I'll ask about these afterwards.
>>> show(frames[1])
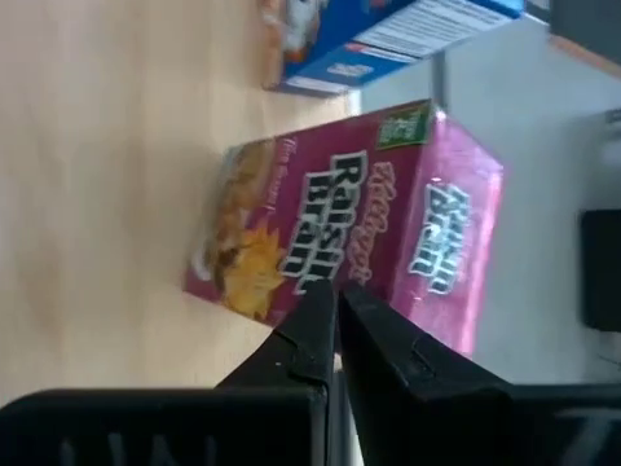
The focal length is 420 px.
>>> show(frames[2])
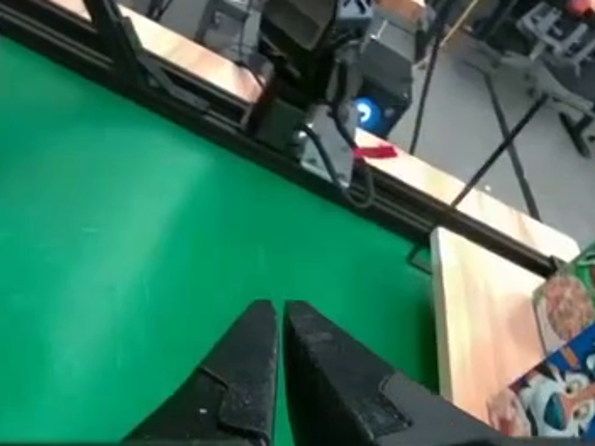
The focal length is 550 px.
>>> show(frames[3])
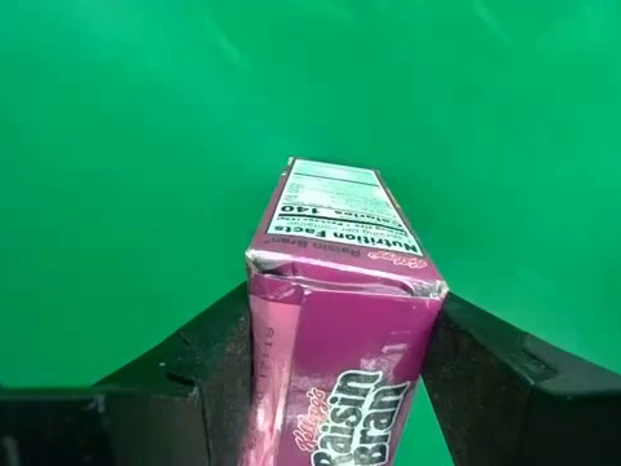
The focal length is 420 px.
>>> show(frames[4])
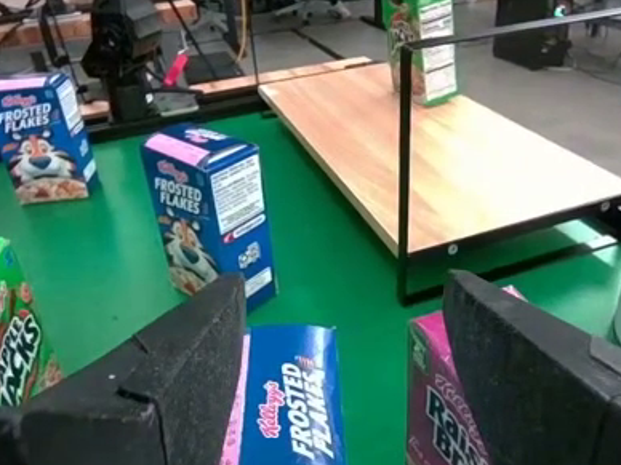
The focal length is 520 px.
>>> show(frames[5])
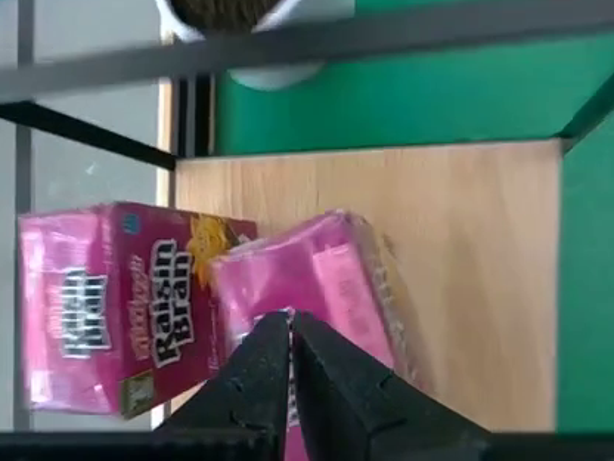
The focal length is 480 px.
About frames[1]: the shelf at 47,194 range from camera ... 0.169m
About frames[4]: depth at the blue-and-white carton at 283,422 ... 0.144m
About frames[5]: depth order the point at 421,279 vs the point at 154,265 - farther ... the point at 421,279
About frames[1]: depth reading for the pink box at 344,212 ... 0.129m
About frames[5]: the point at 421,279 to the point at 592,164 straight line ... 0.106m
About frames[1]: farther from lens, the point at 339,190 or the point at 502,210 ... the point at 502,210
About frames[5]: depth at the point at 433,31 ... 0.108m
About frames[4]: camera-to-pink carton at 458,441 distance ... 0.171m
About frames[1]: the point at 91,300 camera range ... 0.179m
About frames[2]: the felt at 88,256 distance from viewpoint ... 0.342m
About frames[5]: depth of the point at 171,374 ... 0.174m
